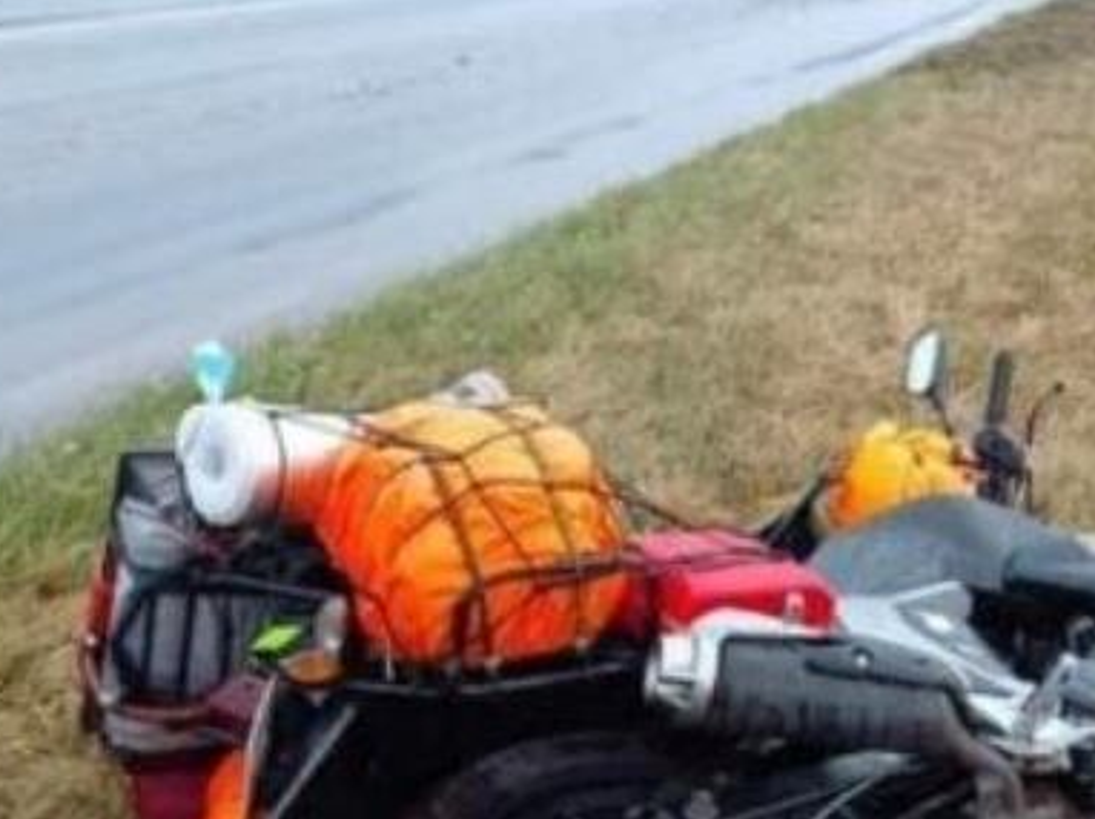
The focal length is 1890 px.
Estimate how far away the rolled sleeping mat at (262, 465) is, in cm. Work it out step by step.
Endpoints: (172, 441), (348, 441)
Physical size ≈ 24.8 cm
Size in the image = 348 - 172 = 176 px
Distance from the camera = focal length · physical size / size in the image = 1890 · 24.8 / 176 = 266.3 cm
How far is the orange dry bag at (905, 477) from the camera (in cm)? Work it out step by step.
Endpoints: (818, 519), (978, 473)
Physical size ≈ 35.3 cm
Size in the image = √((978 - 818)² + (519 - 473)²) = 166 px
Distance from the camera = focal length · physical size / size in the image = 1890 · 35.3 / 166 = 401.9 cm
